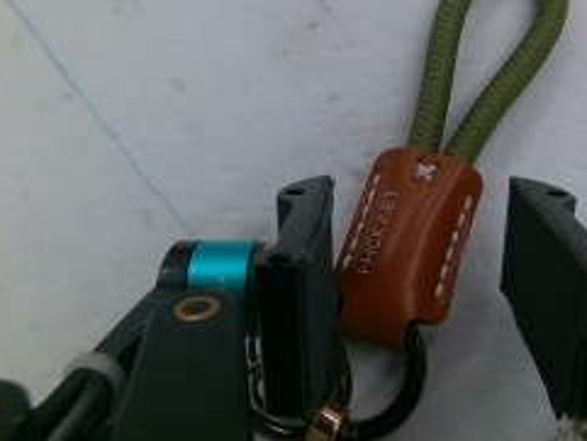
depth to point x=305, y=118 (cm): 13
depth reading for point x=359, y=1 (cm): 13
depth reading for point x=237, y=310 (cm): 7
point x=30, y=174 z distance from camera (cm): 13
farther object (point x=359, y=320 | point x=130, y=274): point x=130, y=274
camera-to-point x=330, y=42 distance (cm): 13
point x=330, y=42 distance from point x=305, y=118 (cm): 2
